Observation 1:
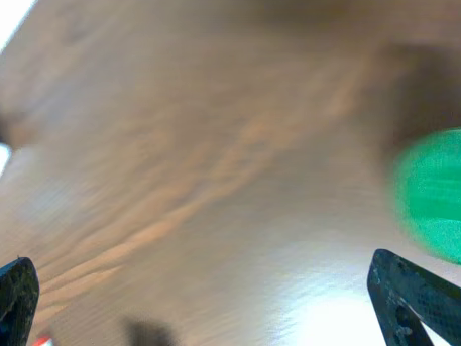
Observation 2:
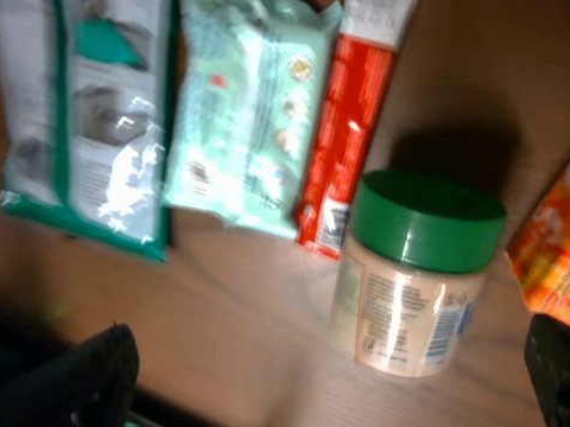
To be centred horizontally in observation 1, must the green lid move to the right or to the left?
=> Left
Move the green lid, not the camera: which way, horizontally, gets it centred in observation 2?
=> Left
